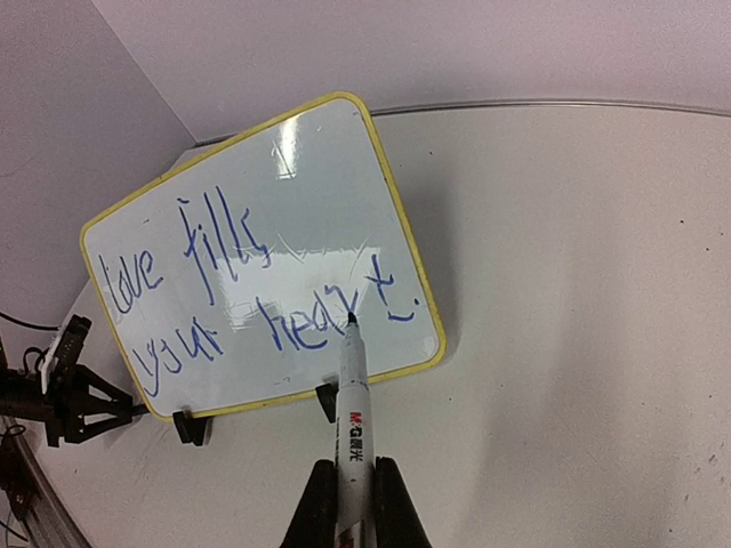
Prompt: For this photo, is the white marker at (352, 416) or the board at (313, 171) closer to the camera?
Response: white marker

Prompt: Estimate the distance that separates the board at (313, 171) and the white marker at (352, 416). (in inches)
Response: 8

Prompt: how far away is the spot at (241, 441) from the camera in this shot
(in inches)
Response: 13

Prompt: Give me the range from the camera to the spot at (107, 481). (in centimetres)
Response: 36

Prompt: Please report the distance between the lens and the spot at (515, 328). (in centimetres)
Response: 30

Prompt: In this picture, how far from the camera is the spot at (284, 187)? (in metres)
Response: 0.27

